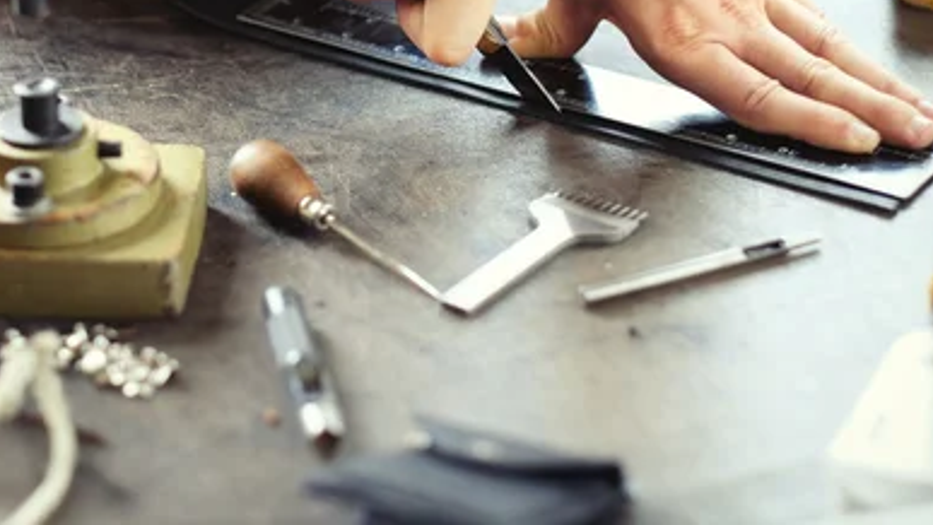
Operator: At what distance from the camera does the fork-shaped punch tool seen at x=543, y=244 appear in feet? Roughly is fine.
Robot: 4
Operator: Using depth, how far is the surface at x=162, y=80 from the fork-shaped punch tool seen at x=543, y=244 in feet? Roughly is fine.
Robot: 1
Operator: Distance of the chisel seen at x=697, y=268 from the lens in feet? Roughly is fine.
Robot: 4
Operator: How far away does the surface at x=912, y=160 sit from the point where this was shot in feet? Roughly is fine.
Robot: 4
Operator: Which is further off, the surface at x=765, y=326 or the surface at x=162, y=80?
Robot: surface at x=162, y=80
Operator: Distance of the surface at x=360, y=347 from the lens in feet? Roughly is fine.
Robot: 4
